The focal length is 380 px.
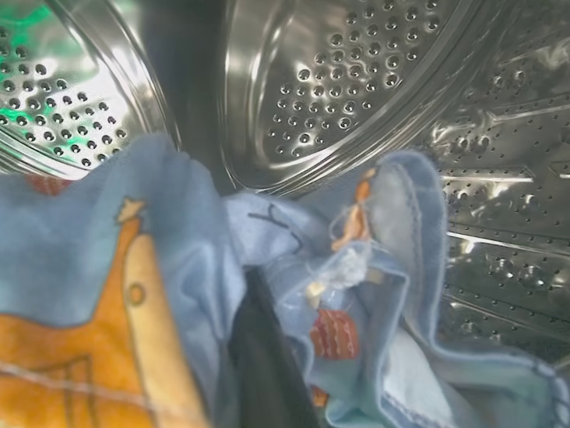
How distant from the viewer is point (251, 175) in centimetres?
35.8

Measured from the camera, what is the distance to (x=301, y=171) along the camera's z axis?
380 millimetres

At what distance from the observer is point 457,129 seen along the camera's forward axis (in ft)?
1.046

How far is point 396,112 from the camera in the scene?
1.139ft

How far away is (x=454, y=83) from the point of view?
1.045 feet

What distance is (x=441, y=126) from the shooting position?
0.329 metres

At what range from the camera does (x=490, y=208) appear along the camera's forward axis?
0.903 feet
